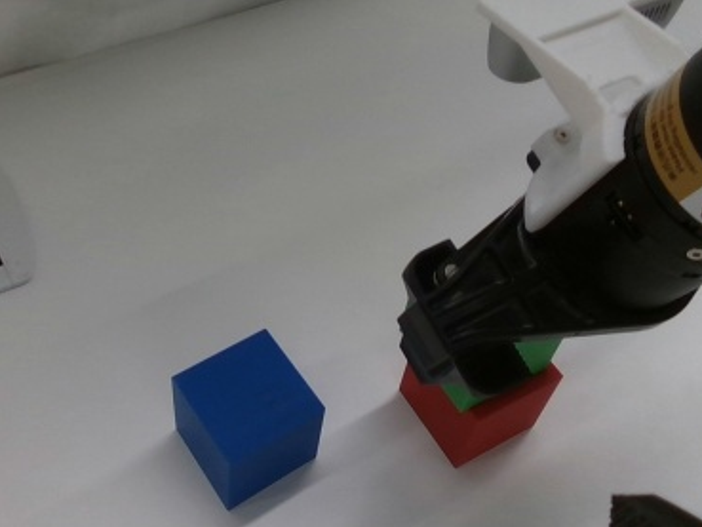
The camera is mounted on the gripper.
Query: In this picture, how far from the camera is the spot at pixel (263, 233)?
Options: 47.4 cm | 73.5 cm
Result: 47.4 cm
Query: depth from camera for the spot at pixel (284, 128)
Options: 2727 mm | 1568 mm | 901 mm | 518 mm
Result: 518 mm
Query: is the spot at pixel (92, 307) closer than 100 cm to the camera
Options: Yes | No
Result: Yes
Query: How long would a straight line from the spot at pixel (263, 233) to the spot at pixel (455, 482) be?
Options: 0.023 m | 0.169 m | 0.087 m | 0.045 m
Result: 0.169 m
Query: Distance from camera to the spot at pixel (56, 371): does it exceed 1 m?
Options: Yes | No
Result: No
